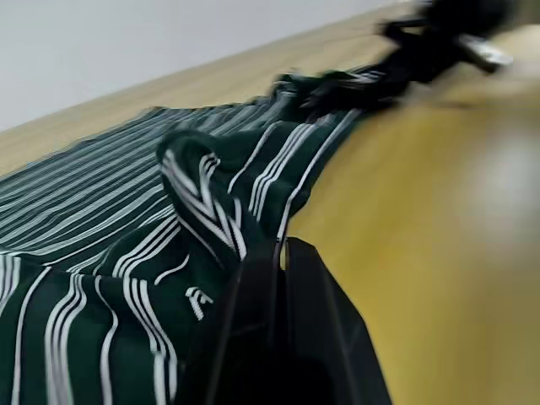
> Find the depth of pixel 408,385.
9.3 centimetres
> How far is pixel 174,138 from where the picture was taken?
16.0 centimetres
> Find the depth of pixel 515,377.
8.6 centimetres
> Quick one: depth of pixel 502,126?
21.7 centimetres
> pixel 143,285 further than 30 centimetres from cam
no
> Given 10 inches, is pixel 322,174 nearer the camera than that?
yes
